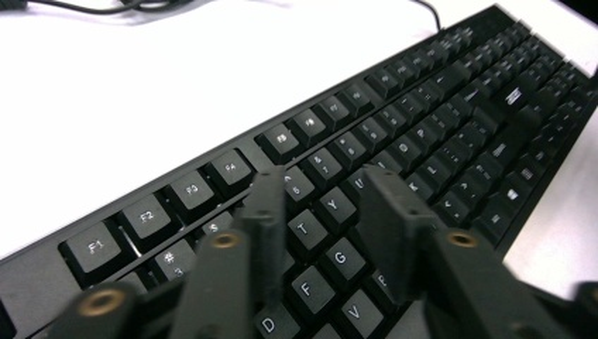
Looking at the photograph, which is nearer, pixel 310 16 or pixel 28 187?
pixel 28 187

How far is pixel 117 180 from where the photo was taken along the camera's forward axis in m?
0.14

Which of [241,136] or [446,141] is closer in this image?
[241,136]

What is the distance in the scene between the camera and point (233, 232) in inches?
2.80

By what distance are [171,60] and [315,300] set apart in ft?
0.52

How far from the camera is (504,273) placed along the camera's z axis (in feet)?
0.19

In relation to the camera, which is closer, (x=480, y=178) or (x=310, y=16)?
(x=480, y=178)

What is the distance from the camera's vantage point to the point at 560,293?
0.17 m

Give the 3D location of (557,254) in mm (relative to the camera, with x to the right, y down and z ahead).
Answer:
(157, 52, 183)

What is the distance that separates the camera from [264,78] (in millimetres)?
195

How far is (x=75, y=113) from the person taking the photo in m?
0.15

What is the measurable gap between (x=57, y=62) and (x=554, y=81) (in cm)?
35.2

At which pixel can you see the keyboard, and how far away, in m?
(394, 141), 0.169 m

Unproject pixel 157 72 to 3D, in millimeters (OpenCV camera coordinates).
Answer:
(-81, -56, 176)

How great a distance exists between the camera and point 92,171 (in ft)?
0.45

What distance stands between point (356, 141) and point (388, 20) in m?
0.17

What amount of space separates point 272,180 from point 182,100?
0.350 ft

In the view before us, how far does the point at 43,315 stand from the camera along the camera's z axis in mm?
94
